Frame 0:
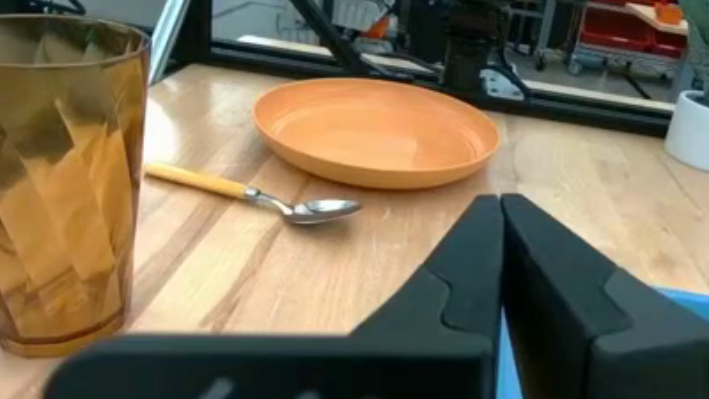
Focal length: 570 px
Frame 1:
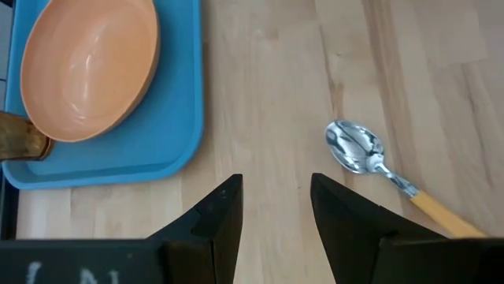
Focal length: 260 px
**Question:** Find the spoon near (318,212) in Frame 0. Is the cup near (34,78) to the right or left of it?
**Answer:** left

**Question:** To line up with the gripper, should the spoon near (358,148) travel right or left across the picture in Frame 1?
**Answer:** left

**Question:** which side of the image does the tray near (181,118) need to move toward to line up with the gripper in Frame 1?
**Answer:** right

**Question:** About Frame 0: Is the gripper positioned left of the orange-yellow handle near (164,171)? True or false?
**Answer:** false

